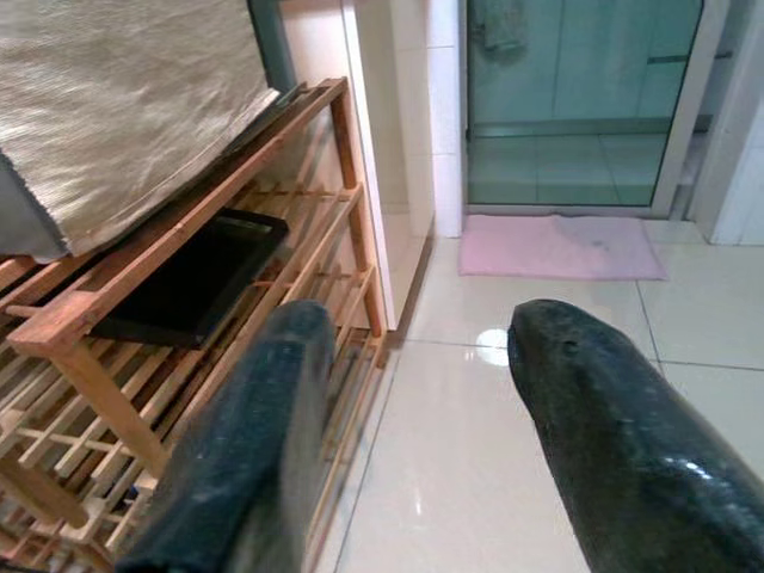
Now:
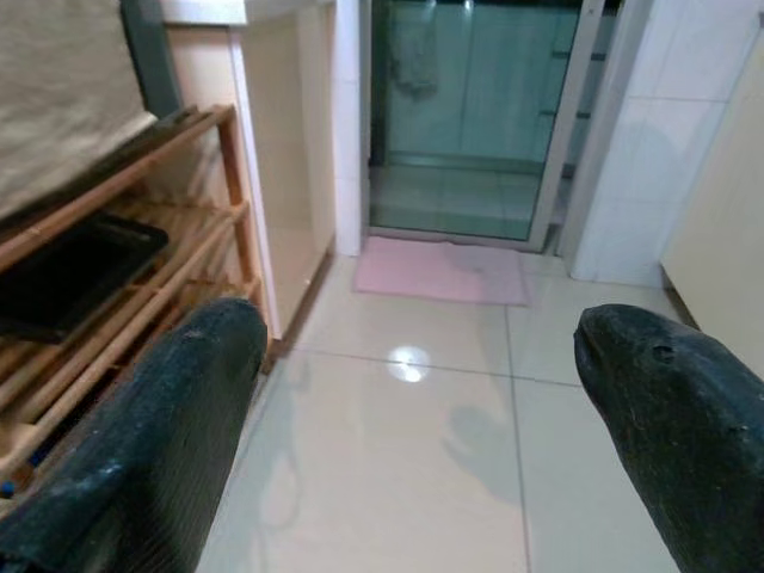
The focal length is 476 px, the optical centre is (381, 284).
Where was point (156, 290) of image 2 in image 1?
[288, 285]
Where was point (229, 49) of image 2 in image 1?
[341, 13]
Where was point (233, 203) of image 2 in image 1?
[347, 186]
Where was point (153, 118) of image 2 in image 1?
[276, 94]
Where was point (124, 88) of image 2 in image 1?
[249, 61]
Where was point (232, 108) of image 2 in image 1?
[345, 80]
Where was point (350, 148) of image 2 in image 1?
[449, 120]
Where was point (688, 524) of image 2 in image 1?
on the gripper
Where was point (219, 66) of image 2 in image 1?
[330, 34]
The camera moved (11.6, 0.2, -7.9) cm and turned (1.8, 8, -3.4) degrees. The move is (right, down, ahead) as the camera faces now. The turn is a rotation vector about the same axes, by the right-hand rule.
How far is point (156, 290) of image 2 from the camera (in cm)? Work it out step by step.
In image 1: (288, 285)
Lens distortion: small
Corrected for the turn = (288, 285) rotated by (-1.8, -8, 3.4) degrees = (216, 293)
Shift in x = 216 − 156 = 60 px
Pixels from centre = 216 − 381 = -165 px
Depth = (focal length × move right − pixels from centre × move ahead) / shift = (476 × 11.6 − (-165) × (-7.9)) / 60 = (5521.6 − 1303.5) / 60 = 4218.1 / 60 = 70.3 cm
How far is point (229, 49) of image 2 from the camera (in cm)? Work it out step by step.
In image 1: (341, 13)
Lens distortion: small
Corrected for the turn = (341, 13) rotated by (-1.8, -8, 3.4) degrees = (290, 24)
Shift in x = 290 − 229 = 61 px
Pixels from centre = 290 − 381 = -91 px
Depth = (focal length × move right − pixels from centre × move ahead) / shift = (476 × 11.6 − (-91) × (-7.9)) / 61 = (5521.6 − 718.9) / 61 = 4802.7 / 61 = 78.7 cm
